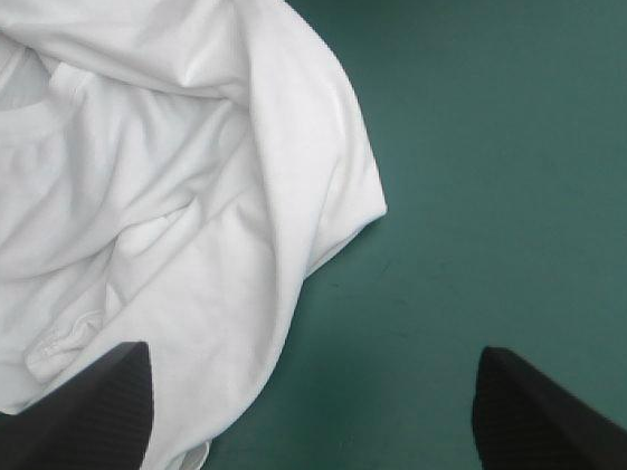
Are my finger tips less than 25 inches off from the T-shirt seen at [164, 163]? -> yes
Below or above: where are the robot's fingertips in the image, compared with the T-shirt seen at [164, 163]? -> below
